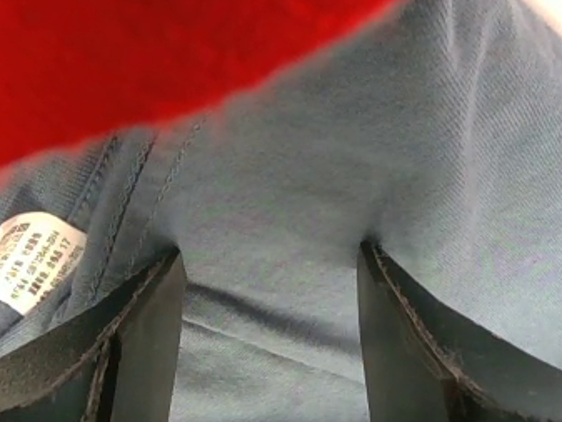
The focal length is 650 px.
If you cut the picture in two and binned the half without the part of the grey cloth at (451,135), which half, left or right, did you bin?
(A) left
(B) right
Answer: A
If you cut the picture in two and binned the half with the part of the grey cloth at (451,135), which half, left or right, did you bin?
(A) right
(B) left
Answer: A
